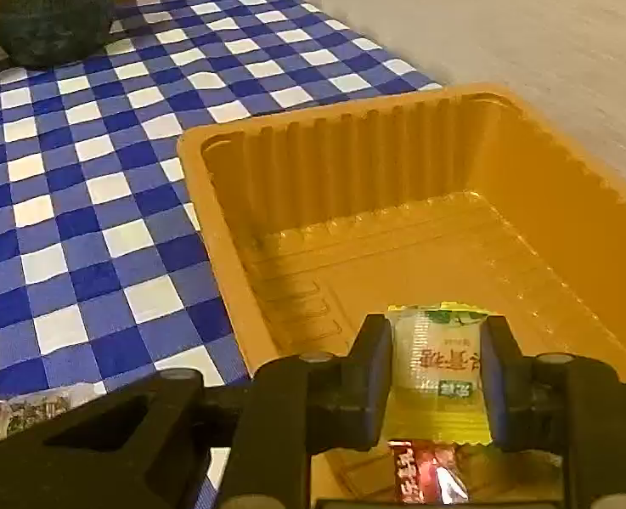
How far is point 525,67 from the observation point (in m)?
0.435

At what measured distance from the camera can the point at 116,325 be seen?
322 millimetres

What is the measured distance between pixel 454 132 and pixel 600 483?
339 millimetres

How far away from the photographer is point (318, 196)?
0.374m

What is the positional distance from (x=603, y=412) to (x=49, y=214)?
37.8 cm

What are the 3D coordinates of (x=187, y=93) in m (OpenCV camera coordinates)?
(-0.106, -0.129, 0.506)

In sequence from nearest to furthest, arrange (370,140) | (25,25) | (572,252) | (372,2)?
(572,252)
(370,140)
(25,25)
(372,2)

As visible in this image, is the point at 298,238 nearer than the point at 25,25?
Yes

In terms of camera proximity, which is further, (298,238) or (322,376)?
(298,238)

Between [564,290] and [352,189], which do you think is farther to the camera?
[352,189]

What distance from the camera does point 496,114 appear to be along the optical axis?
37.8 centimetres

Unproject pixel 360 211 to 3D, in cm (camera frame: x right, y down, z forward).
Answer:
(2.9, -2.6, 38.7)

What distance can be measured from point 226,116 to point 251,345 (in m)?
0.284

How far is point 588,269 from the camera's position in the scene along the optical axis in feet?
1.063

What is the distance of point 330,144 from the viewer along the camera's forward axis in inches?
14.22

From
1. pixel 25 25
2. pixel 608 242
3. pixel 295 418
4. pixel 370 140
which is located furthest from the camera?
pixel 25 25

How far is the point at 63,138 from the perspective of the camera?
0.455 meters

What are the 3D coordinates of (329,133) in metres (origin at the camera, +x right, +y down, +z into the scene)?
(0.009, -0.068, 0.358)

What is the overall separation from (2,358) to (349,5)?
1.566ft

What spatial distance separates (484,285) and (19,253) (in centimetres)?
27.6

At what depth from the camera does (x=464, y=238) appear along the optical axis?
374 millimetres

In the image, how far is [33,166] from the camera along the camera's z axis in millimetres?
430
